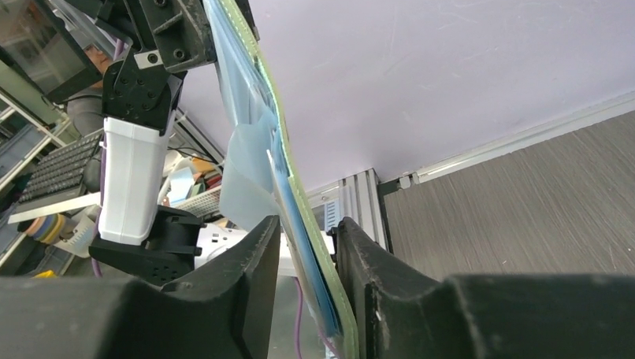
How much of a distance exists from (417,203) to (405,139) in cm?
15.7

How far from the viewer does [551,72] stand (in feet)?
2.107

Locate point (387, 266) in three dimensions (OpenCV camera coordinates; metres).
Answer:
(0.018, 0.023, 0.089)

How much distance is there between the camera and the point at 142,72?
28.4cm

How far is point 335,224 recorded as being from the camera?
0.746 m

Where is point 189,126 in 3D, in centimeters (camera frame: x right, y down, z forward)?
(-26.7, -11.1, 70.7)

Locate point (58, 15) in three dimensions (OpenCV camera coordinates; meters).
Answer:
(-0.428, -0.272, 0.554)

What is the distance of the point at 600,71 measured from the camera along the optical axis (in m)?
0.639

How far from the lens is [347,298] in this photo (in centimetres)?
10.9

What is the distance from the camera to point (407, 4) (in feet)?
1.856

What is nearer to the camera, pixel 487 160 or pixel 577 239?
pixel 577 239

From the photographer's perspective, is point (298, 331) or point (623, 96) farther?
point (623, 96)

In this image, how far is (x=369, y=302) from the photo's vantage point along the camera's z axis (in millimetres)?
71

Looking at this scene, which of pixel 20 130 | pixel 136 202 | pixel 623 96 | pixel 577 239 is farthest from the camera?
pixel 20 130

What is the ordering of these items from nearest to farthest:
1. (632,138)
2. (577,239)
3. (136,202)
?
(136,202), (577,239), (632,138)

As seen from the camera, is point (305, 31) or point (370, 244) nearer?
point (370, 244)

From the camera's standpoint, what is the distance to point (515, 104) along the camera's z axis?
691 mm

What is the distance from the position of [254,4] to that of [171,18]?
0.434 metres

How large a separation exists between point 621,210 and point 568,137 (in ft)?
0.567

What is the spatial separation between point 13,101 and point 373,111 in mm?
4141

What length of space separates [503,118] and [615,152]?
0.205 meters

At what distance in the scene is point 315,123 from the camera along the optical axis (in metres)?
0.732

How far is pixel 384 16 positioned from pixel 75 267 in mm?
3589
